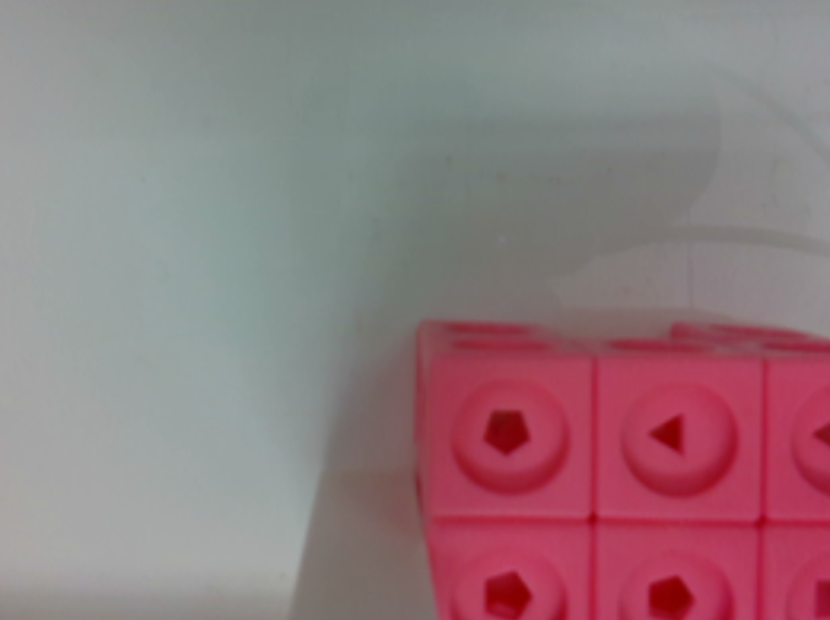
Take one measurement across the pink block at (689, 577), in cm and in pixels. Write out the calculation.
Actual size ≈ 1.8 cm
Edges: (596, 577), (755, 577)
Size in the image = 755 − 596 = 159 px
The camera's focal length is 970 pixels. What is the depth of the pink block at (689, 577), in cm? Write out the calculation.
Distance from the camera = focal length × actual size ÷ size in the image = 970 × 1.8 ÷ 159 = 11.0 cm
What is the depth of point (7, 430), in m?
0.149
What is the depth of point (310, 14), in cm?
14.8
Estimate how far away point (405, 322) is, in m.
0.150
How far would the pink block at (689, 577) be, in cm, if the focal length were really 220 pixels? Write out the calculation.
Distance from the camera = focal length × actual size ÷ size in the image = 220 × 1.8 ÷ 159 = 2.5 cm
